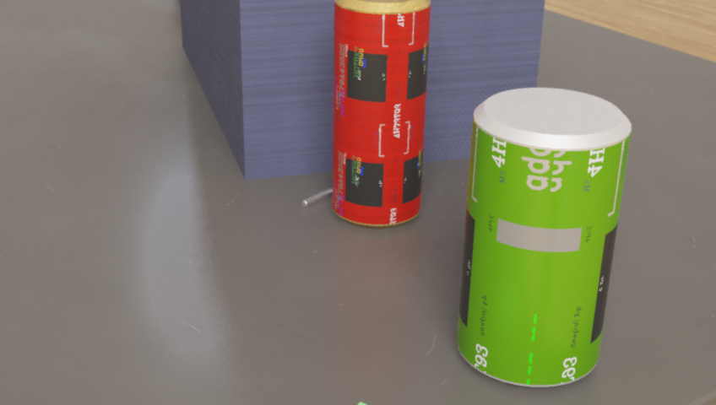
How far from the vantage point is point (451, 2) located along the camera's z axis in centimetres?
64.8

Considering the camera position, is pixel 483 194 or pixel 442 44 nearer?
pixel 483 194

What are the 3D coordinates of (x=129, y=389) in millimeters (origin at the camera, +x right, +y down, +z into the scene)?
(-101, 83, 453)

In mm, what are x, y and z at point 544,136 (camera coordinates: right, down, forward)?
(74, -26, 408)

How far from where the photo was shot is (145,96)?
2.619ft

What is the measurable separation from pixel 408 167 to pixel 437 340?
126 mm

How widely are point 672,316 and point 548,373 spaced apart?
0.102 meters

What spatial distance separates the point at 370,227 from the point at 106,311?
0.163 metres

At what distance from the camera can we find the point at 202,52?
0.795m

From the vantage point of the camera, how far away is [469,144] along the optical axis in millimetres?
696

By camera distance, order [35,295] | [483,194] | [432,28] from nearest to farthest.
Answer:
[483,194]
[35,295]
[432,28]

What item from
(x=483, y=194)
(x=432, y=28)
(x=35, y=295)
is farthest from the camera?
(x=432, y=28)

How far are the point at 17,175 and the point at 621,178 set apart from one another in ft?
1.318

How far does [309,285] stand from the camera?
539 mm

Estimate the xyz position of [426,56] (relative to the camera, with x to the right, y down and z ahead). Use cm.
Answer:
(3.8, -8.1, 57.0)

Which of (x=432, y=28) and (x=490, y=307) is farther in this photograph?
(x=432, y=28)

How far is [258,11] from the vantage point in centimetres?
61.5

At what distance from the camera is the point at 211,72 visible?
0.757 meters

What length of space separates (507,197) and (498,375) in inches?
3.40

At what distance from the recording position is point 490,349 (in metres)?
0.455

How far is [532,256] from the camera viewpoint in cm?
42.7

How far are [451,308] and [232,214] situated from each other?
0.160 metres
